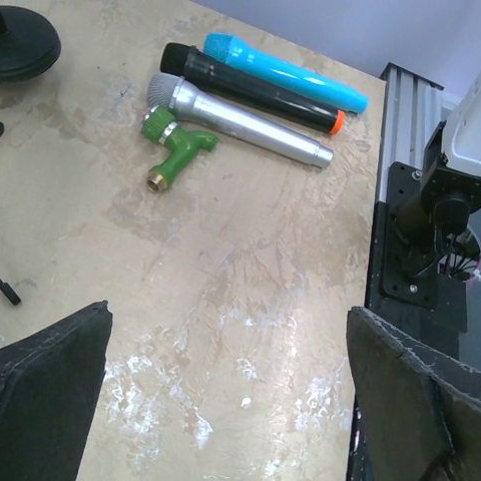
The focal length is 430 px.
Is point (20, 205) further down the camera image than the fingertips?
no
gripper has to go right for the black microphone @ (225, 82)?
no
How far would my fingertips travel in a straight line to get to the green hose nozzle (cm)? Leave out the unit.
37.1
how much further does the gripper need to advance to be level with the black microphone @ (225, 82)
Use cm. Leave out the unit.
42.7
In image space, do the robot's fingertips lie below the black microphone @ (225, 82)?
yes
